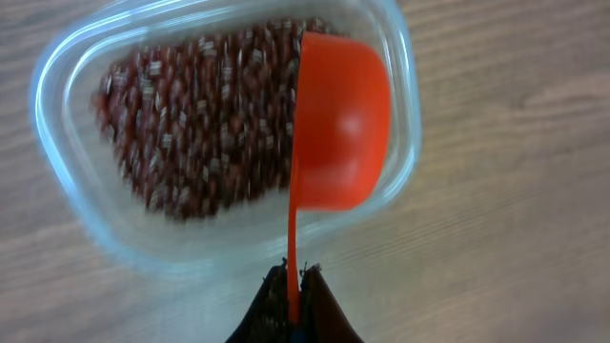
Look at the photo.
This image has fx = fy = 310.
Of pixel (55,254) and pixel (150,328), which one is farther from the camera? pixel (150,328)
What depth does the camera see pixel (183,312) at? 9 inches
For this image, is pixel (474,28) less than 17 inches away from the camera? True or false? true
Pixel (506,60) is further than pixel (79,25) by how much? 3 inches
